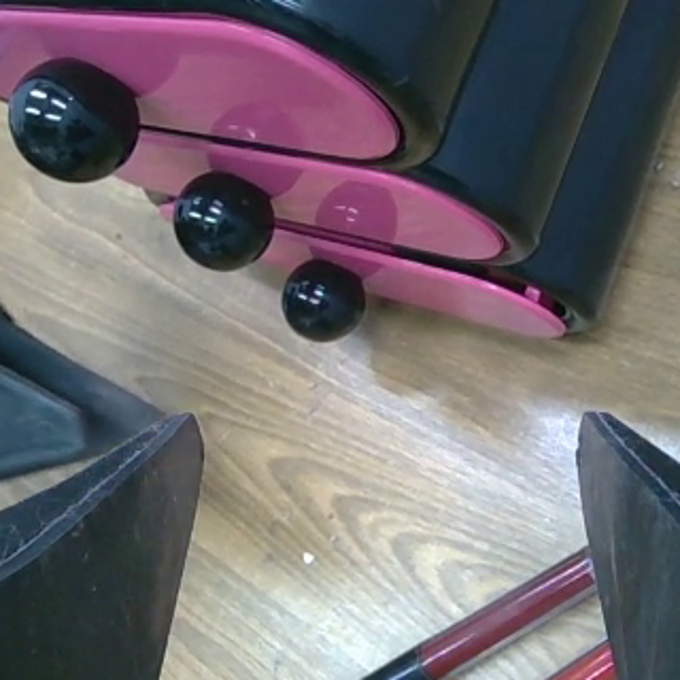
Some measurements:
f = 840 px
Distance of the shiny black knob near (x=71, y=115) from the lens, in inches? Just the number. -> 7.8
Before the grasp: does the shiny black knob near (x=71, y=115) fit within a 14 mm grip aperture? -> no
